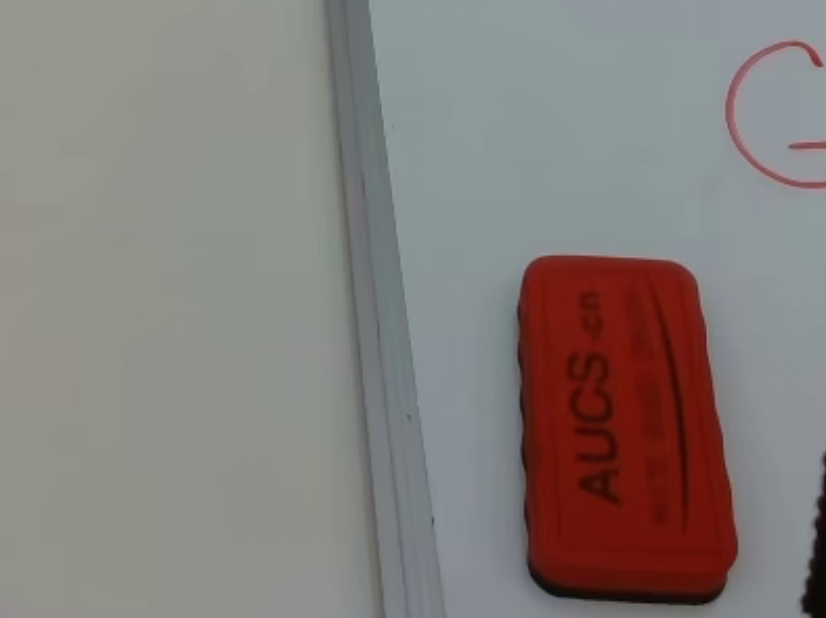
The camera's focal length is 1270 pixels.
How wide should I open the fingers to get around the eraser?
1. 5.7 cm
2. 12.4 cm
1.
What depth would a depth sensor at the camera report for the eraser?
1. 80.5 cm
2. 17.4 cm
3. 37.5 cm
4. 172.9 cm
3.
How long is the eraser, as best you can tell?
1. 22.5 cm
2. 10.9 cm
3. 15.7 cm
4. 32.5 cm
2.
